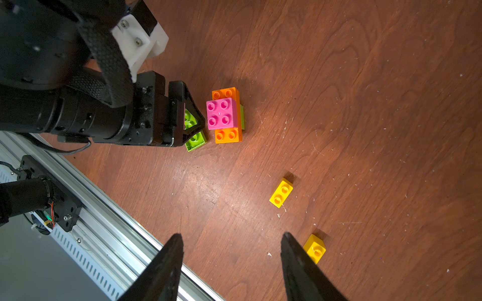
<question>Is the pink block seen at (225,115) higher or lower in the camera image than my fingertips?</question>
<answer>Higher</answer>
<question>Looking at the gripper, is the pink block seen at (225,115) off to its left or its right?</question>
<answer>Left</answer>
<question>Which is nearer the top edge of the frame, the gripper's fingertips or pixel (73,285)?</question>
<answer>The gripper's fingertips</answer>
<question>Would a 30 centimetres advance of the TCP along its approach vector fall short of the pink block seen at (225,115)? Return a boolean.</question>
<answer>False</answer>
